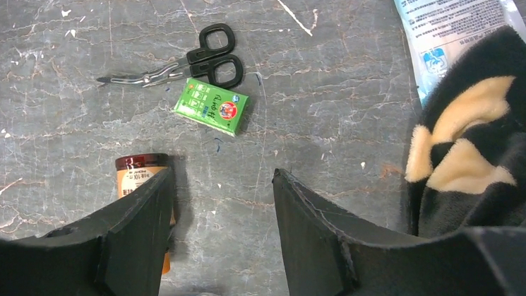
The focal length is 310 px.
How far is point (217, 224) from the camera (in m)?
0.270
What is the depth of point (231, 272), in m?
0.264
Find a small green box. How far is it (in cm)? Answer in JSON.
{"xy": [209, 104], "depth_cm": 26.2}
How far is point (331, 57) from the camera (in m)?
0.267
